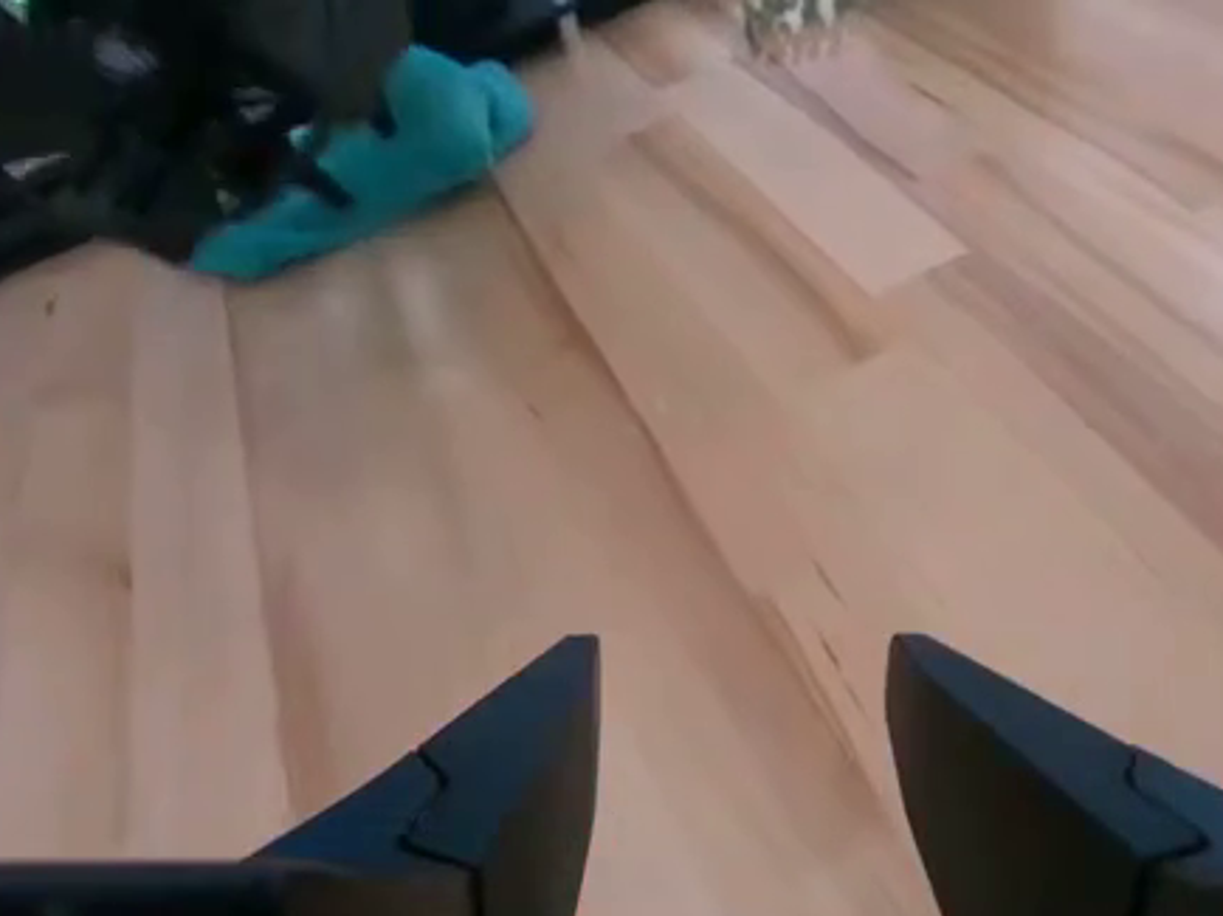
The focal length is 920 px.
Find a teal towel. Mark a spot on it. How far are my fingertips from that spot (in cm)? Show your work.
Where the fingertips would meet: at (765, 668), depth: about 10.9 cm
Teal towel: at (379, 150), depth: about 40.7 cm
Forward = object depth - fingertip depth = 40.7 - 10.9 = 29.8 cm
Right of the fingertips: about -14.3 cm
Down from the fingertips: about -18.0 cm
Total distance = sqrt(forward^2 + right^2 + down^2) = sqrt(29.8^2 + (-14.3)^2 + (-18.0)^2) = 37.6 cm
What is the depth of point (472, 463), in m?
0.319
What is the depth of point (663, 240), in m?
0.379
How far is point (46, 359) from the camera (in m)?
0.429
